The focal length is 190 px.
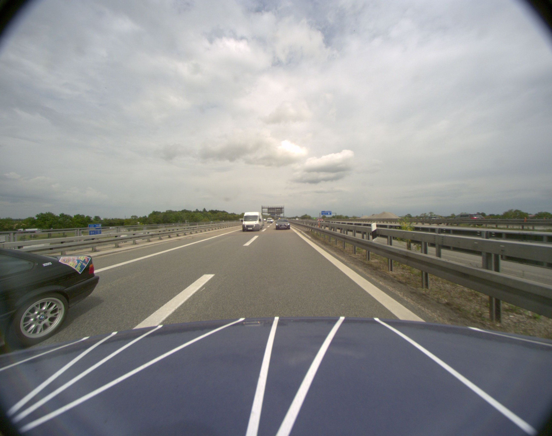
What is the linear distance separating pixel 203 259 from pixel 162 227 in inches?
436

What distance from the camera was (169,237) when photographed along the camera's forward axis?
16.0 meters

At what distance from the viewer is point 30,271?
9.21 ft

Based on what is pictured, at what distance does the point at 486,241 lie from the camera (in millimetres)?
4513

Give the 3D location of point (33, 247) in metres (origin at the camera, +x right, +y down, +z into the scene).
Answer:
(-8.94, 1.00, 7.11)

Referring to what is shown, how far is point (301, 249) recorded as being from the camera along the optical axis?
931cm

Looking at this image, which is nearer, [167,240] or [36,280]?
[36,280]

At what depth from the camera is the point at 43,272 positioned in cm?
272

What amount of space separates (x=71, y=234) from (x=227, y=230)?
18.1 m

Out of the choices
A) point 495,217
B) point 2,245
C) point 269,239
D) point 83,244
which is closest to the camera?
point 2,245

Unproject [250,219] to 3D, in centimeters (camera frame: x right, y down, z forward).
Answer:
(-347, -4, 2499)

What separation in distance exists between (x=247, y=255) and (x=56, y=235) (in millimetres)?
8661

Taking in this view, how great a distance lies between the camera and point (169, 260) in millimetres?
8052

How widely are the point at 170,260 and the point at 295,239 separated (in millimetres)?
7762

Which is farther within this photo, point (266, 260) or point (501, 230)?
point (501, 230)

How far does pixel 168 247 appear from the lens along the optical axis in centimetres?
1182

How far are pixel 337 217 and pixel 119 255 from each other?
6691 centimetres

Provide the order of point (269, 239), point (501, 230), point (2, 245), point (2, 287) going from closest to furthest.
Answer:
point (2, 287) < point (2, 245) < point (269, 239) < point (501, 230)

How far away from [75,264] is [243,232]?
63.4 ft

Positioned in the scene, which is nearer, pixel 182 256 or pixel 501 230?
pixel 182 256

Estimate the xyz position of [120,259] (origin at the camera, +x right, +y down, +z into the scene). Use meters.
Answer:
(-6.97, 1.73, 8.64)

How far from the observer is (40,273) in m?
2.70

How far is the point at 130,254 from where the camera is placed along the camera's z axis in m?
9.94
